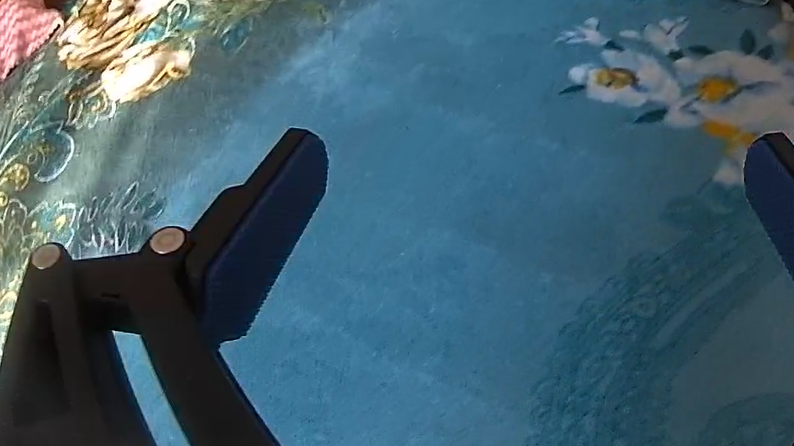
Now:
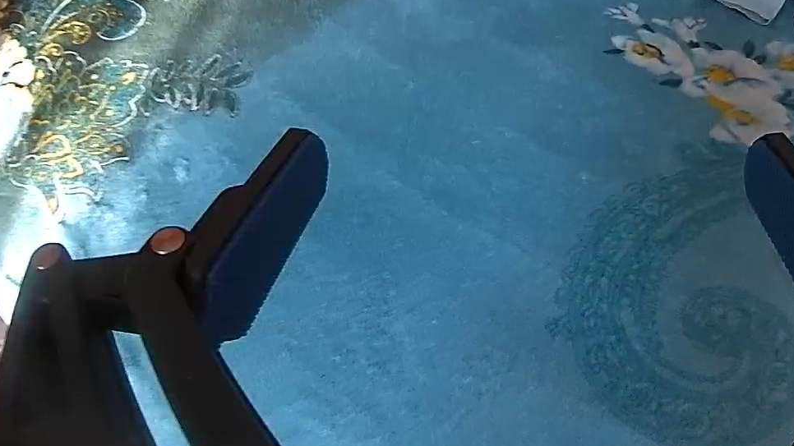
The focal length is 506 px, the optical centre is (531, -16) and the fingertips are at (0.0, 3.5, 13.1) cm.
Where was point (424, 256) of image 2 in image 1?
[359, 409]
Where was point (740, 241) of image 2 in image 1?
[770, 329]
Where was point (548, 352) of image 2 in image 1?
out of view
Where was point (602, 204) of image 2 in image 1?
[575, 313]
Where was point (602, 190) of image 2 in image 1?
[574, 294]
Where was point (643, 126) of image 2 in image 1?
[620, 188]
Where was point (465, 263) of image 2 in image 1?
[408, 415]
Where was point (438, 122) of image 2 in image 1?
[360, 232]
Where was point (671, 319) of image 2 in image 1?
out of view
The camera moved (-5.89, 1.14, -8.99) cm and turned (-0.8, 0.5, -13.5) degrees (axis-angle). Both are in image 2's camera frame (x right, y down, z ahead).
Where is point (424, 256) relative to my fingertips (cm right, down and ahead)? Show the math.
Same point in image 1: (359, 409)
Lens distortion: too large to triangulate
Depth by eye ≈ 24.1 cm
Right of the camera ≈ -5.8 cm
Down from the camera ≈ 14.7 cm
Offset = (right, down, depth) - fingertips = (-5.8, 14.7, 24.1) - (0.0, 3.5, 13.1) = (-5.8, 11.2, 11.0) cm
Would closing now pinch that exact spot? no
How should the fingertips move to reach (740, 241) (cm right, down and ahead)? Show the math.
Same point in image 1: (770, 329)
Lens distortion: too large to triangulate
Depth by eye ≈ 25.5 cm
Right of the camera ≈ 12.5 cm
Down from the camera ≈ 15.4 cm
Offset = (right, down, depth) - fingertips = (12.5, 15.4, 25.5) - (0.0, 3.5, 13.1) = (12.5, 11.9, 12.4) cm
Would closing now pinch that exact spot? no
